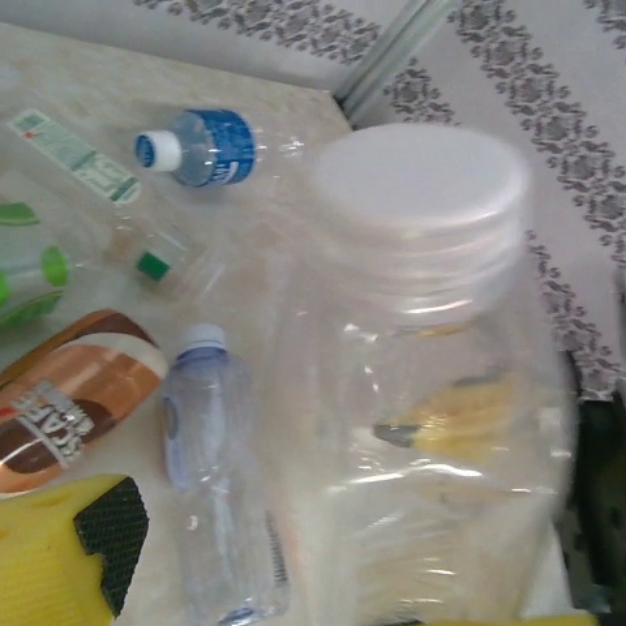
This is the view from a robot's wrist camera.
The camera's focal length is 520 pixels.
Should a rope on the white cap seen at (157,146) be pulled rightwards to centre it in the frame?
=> yes
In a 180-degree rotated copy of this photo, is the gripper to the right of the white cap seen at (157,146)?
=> no
